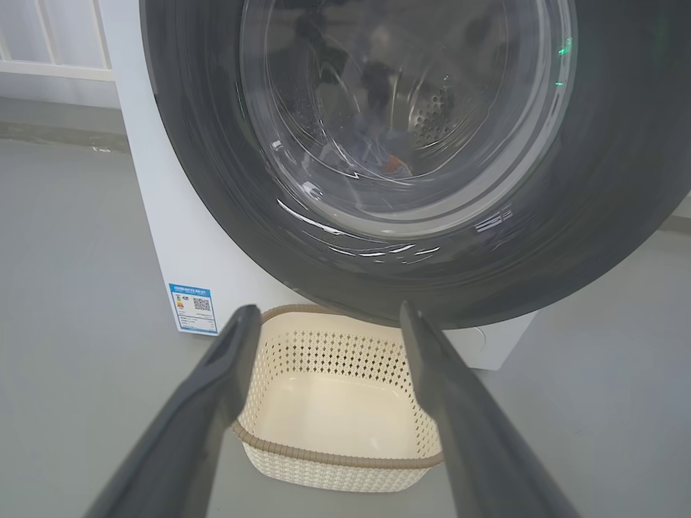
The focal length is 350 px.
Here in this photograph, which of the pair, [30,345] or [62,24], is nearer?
[30,345]

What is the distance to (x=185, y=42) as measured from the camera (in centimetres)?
32.6

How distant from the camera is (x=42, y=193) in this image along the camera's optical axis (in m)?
0.875

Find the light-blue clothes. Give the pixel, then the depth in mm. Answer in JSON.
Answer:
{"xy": [386, 154], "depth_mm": 426}

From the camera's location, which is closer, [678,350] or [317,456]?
[317,456]

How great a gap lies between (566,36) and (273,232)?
1.172 feet

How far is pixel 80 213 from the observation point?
0.836 m

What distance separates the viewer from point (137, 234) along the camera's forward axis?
0.807 metres

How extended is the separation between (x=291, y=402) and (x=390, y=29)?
0.526 meters

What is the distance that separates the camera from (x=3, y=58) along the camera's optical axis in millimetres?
1043

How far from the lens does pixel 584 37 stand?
29.8cm

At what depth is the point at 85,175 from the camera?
96.7cm

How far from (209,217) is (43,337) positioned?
15.63 inches

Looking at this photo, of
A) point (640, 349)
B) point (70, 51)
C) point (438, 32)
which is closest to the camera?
point (438, 32)

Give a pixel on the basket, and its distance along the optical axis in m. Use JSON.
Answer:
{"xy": [340, 460], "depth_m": 0.376}

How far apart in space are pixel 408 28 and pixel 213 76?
0.667ft

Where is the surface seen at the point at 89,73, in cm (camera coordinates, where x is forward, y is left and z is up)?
(107.0, 81.3, 59.2)

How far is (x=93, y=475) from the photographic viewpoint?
44.1cm

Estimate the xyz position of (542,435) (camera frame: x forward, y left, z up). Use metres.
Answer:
(0.560, -0.312, -0.280)
